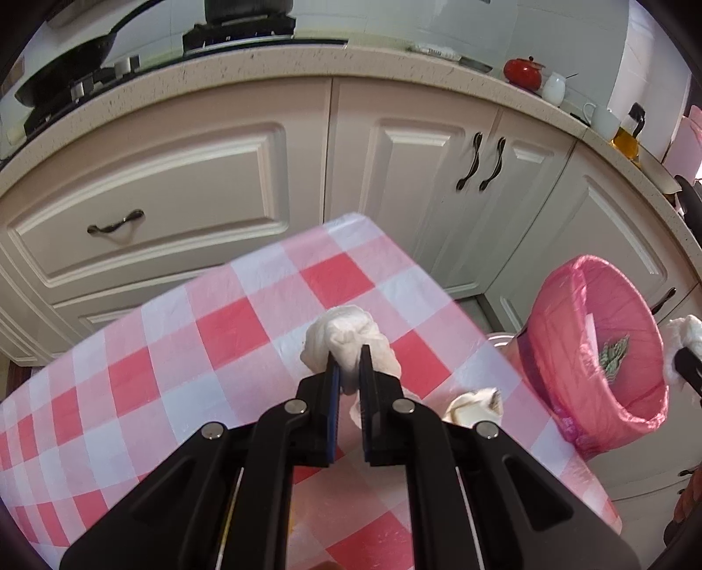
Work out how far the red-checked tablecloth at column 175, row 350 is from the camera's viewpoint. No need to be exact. about 0.20 meters
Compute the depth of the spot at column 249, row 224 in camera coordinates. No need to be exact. about 0.43 meters
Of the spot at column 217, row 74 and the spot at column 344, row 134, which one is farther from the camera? the spot at column 344, row 134
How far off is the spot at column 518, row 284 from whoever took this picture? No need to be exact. about 0.75 meters
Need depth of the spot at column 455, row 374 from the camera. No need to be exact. about 0.22 meters
